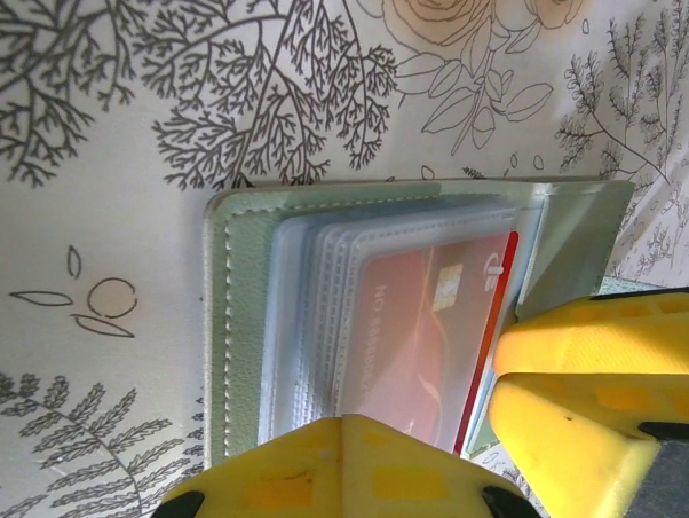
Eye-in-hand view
<question>Which is the closer one to the gripper tips, the card holder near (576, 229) or the red credit card near (424, 303)?</question>
<answer>red credit card</answer>
